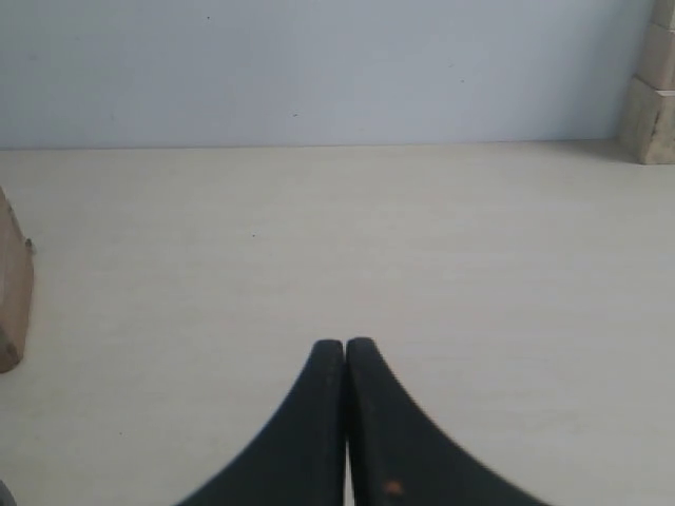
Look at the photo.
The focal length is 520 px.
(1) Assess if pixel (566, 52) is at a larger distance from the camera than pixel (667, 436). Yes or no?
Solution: yes
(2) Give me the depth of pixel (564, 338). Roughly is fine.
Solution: around 15 inches
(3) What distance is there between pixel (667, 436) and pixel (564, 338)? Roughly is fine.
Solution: around 3 inches
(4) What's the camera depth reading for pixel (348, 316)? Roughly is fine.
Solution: around 16 inches
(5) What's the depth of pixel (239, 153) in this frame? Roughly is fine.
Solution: around 27 inches
